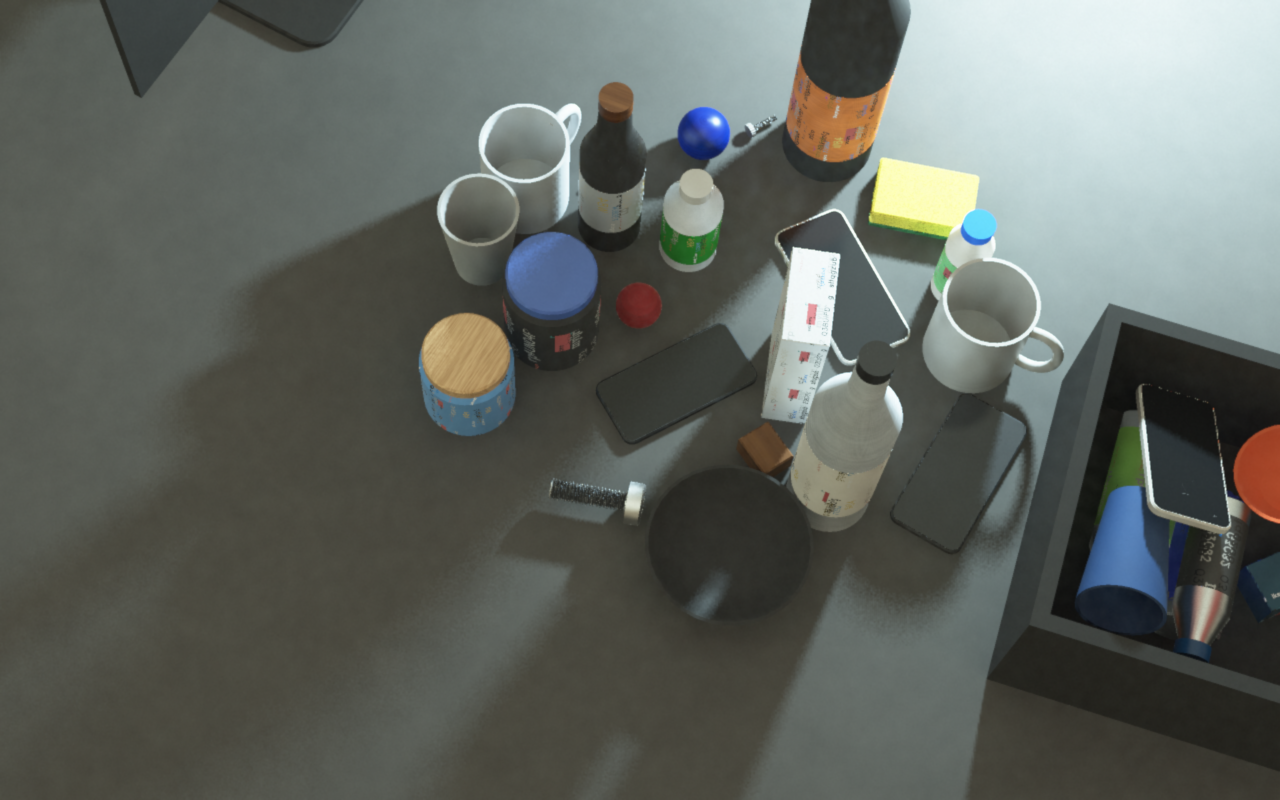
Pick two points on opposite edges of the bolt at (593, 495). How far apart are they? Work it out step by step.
Real span: about 8.4 cm
Edge pixels: (550, 488), (642, 505)
Span in the image = sqrt((642 - 550)^2 + (505 - 488)^2) = 94 px
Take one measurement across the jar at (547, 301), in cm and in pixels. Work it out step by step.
Real span: about 8.5 cm
Edge pixels: (503, 301), (600, 301)
Span in the image = 600 - 503 = 97 px
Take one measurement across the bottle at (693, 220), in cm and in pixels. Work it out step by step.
Real span: about 5.3 cm
Edge pixels: (662, 216), (720, 224)
Span in the image = sqrt((720 - 662)^2 + (224 - 216)^2) = 59 px
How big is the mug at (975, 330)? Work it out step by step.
Real span: about 11.8 cm
Edge pixels: (923, 354), (1039, 303)
Span in the image = sqrt((1039 - 923)^2 + (354 - 303)^2) = 127 px
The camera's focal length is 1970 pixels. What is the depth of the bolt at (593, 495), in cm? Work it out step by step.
Distance = focal length * real span / span in the image = 1970 * 8.4 / 94 = 176.0 cm
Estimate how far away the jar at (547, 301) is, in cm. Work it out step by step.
Distance = focal length * real span / span in the image = 1970 * 8.5 / 97 = 172.6 cm
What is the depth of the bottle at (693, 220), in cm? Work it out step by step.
Distance = focal length * real span / span in the image = 1970 * 5.3 / 59 = 177.0 cm
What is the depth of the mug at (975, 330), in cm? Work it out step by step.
Distance = focal length * real span / span in the image = 1970 * 11.8 / 127 = 183.0 cm
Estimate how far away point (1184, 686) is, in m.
1.591
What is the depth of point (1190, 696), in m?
1.608
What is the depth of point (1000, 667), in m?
1.691
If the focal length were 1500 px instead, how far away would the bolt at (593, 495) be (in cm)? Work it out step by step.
Distance = focal length * real span / span in the image = 1500 * 8.4 / 94 = 134.0 cm
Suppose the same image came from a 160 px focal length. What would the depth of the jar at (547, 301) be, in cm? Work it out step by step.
Distance = focal length * real span / span in the image = 160 * 8.5 / 97 = 14.0 cm
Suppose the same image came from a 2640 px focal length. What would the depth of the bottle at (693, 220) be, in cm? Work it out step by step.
Distance = focal length * real span / span in the image = 2640 * 5.3 / 59 = 237.2 cm
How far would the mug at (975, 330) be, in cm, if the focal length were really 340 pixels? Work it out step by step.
Distance = focal length * real span / span in the image = 340 * 11.8 / 127 = 31.6 cm
